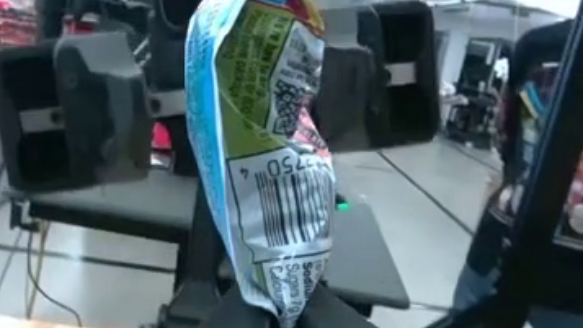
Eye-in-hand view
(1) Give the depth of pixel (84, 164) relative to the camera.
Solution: around 19.8cm
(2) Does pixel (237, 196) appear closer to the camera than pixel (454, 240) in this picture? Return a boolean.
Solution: true
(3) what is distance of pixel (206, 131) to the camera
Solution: around 9.0cm
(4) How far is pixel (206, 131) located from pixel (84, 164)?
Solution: around 12.7cm
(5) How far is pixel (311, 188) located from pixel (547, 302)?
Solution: around 126.3cm
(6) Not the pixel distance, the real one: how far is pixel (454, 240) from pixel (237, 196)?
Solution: around 400.0cm
